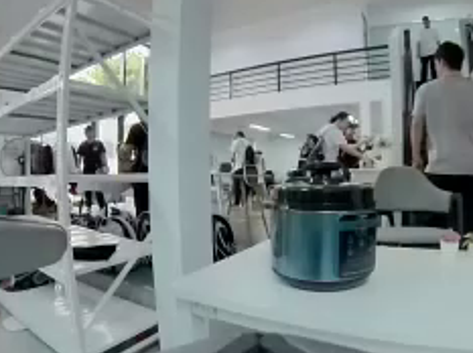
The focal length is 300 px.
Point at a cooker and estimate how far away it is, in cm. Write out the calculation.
Position in the image: (319, 232)
Edge pixels: (319, 288), (329, 181)
Apparent size = sqrt((329 - 319)**2 + (288 - 181)**2) = 107 px
Physical size ~ 22.6 cm
Distance from the camera = focal length * physical size / apparent size = 300 * 22.6 / 107 = 63.4 cm
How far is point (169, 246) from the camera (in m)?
1.44
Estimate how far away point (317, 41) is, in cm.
664.2
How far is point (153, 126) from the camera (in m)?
1.45
